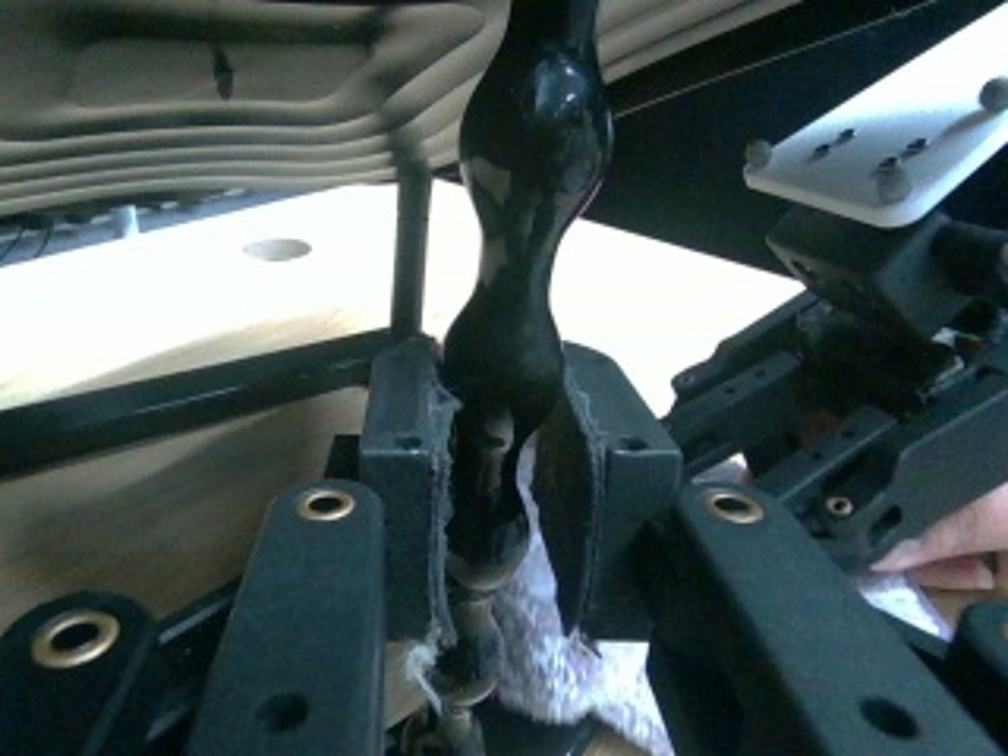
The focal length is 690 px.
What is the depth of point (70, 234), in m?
1.980
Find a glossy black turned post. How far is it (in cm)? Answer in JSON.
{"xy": [540, 118], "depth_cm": 7.7}
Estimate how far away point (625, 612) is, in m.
0.082
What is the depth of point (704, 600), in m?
0.063
